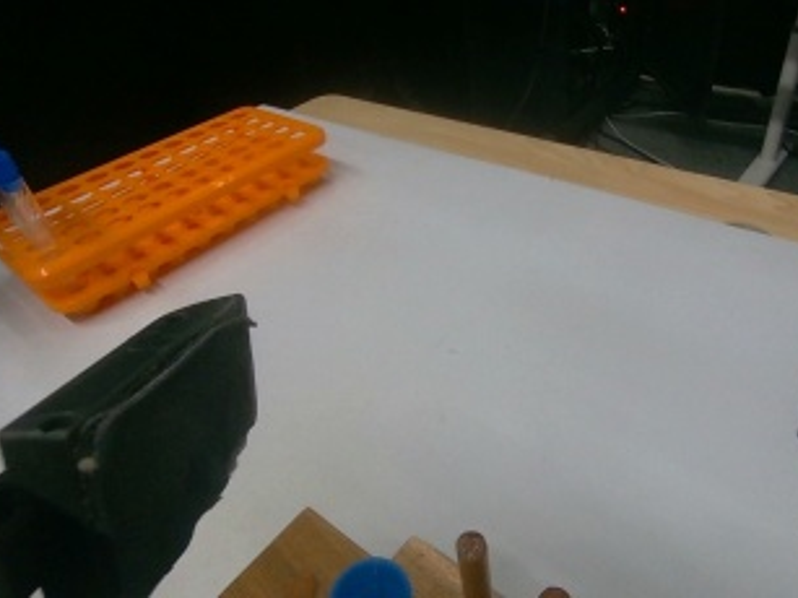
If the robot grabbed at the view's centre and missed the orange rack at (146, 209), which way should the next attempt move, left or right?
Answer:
left
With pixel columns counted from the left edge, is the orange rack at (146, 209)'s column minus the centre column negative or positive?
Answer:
negative
